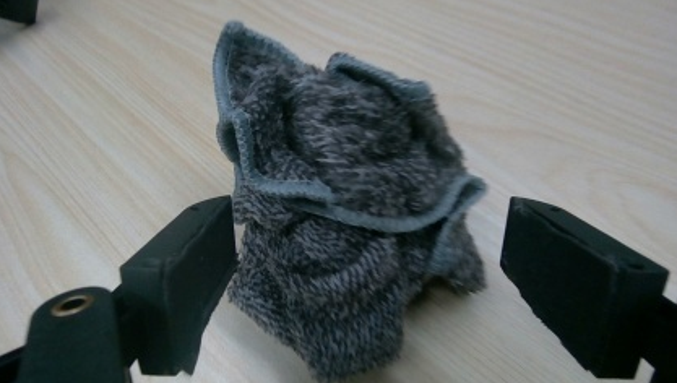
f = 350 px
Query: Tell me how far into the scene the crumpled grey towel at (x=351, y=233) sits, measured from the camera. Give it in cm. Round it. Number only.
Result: 11
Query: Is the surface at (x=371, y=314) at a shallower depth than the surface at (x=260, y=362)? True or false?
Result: true
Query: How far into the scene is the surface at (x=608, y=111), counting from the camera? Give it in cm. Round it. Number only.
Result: 19
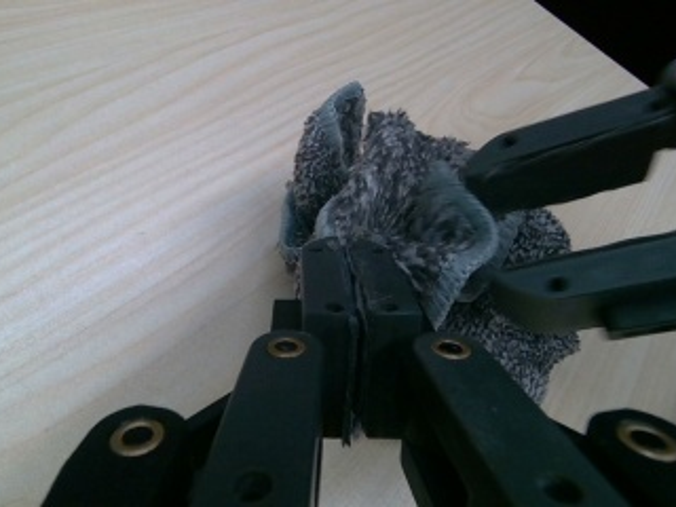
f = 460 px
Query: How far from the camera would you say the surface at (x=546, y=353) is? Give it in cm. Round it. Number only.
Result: 14
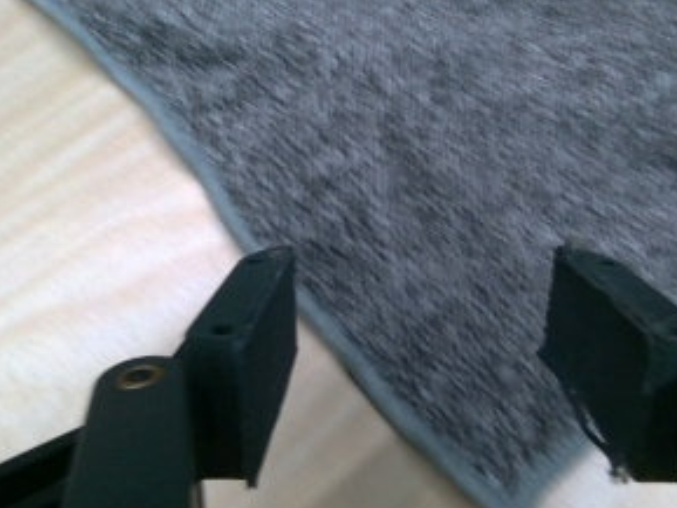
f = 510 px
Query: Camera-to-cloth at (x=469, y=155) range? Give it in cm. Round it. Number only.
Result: 15
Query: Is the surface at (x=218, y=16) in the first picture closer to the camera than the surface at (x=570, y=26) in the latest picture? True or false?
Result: false
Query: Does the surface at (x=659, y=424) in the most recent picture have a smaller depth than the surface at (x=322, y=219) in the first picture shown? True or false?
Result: true
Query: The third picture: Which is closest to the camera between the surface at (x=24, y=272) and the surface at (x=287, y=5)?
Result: surface at (x=24, y=272)
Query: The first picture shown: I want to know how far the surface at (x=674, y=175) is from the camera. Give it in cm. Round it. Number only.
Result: 17
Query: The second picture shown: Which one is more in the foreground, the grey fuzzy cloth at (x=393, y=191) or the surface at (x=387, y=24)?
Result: grey fuzzy cloth at (x=393, y=191)
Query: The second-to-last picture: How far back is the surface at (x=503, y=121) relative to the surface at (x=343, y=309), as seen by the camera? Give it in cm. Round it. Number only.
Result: 22
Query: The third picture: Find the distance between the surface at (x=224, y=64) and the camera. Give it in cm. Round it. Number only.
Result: 16
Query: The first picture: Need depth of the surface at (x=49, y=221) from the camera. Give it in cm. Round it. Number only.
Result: 18
